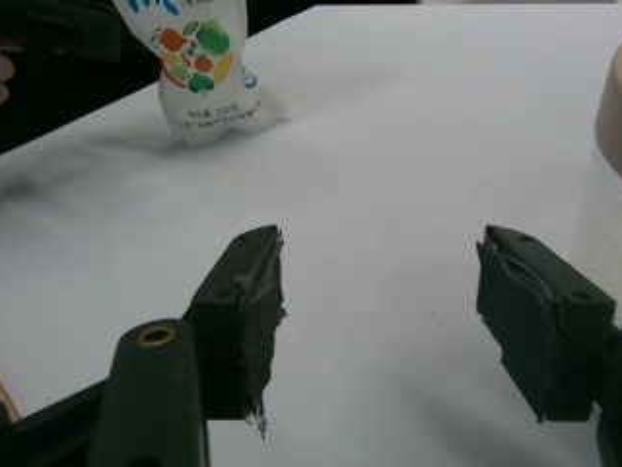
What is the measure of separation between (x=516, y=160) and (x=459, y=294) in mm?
99

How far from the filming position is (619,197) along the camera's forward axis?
86 mm

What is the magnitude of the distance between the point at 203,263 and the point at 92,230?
0.296 ft

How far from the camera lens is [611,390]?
0.209ft

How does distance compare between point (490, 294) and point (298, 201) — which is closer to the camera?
point (490, 294)

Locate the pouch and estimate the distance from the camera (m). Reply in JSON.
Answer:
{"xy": [201, 67], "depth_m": 0.266}

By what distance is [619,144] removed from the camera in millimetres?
78

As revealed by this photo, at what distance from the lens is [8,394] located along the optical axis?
18.1cm

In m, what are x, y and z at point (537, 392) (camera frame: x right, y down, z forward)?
(0.041, 0.029, 0.074)

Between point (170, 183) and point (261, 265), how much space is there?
0.707 ft

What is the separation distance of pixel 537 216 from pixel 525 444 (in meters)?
0.104

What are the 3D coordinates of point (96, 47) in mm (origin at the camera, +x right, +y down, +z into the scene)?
(-127, -111, 261)

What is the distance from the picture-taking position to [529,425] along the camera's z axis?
0.399ft

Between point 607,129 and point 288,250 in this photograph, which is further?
point 288,250

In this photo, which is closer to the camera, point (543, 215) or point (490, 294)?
point (490, 294)

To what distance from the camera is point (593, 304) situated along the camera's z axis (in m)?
0.064

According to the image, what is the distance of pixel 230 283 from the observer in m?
0.079

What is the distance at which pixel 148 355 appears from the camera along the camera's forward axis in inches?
2.59
